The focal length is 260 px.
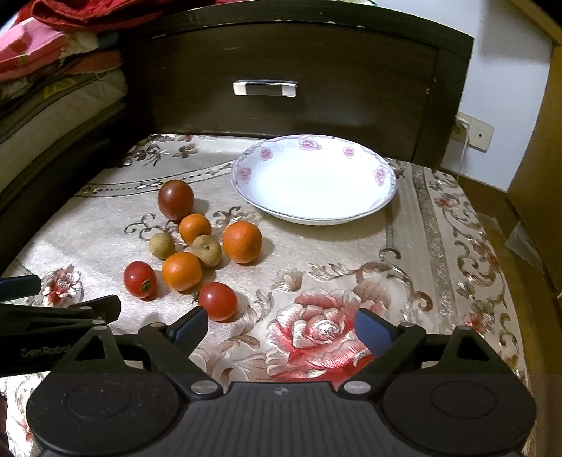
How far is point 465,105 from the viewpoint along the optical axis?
517 millimetres

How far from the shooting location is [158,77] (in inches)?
12.94

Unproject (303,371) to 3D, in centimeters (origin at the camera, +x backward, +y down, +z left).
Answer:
(-15.7, 8.1, -1.3)

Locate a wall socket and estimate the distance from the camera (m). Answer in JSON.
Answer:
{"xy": [474, 131], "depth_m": 0.553}

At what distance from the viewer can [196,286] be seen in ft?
0.675

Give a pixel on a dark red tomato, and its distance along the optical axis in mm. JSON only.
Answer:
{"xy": [176, 199], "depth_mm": 241}

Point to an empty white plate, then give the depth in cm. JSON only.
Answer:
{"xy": [372, 207], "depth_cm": 22.9}

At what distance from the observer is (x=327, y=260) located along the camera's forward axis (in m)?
0.224

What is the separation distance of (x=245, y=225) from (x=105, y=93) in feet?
1.269

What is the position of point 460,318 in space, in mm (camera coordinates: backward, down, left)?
(-174, 58, -146)

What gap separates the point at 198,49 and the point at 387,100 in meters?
0.281

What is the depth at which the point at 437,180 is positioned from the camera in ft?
1.039

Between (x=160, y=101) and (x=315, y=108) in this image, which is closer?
(x=315, y=108)

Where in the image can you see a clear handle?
(265, 88)

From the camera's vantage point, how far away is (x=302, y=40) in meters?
0.256

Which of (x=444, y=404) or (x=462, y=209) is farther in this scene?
(x=462, y=209)

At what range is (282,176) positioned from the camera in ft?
0.993

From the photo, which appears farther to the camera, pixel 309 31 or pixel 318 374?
pixel 309 31

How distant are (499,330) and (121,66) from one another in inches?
25.43

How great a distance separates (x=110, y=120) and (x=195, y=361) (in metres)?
0.443

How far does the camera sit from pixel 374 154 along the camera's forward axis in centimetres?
29.3
